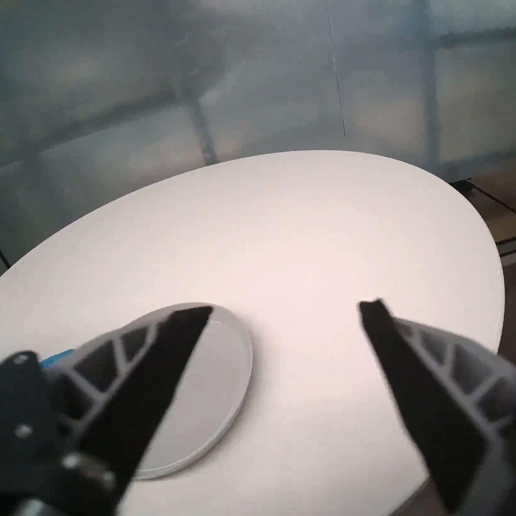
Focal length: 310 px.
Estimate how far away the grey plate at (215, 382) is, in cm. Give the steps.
Actual size ≈ 14.6 cm
Edge pixels: (174, 471), (241, 322)
Size in pixels = √((241 - 174)² + (471 - 322)²) = 163 px
Depth = focal length · actual size / size in pixels = 310 · 14.6 / 163 = 27.8 cm
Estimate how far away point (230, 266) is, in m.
0.424
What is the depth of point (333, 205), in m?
0.515
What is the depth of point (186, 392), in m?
0.265
